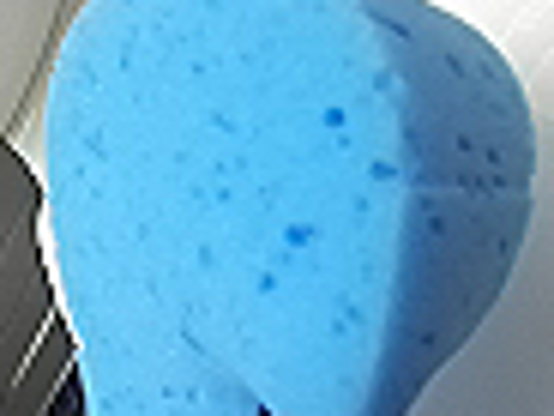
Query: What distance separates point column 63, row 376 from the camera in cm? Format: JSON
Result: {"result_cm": 109.9}
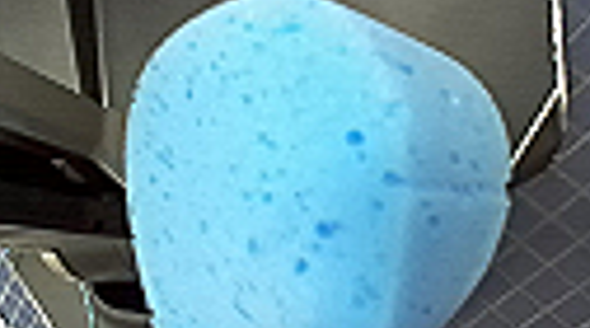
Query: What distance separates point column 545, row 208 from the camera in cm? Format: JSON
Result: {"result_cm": 61.3}
